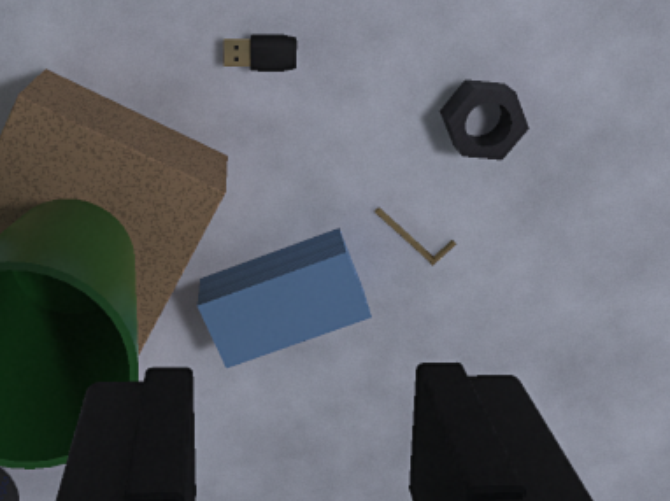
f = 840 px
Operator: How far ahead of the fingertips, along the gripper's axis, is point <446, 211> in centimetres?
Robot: Around 27.6cm.
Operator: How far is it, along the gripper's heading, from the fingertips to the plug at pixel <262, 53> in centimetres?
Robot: Around 26.5cm.
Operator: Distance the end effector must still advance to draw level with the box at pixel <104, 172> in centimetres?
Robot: Around 22.7cm.
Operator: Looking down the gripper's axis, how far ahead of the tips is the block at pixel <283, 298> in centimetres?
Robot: Around 24.9cm.
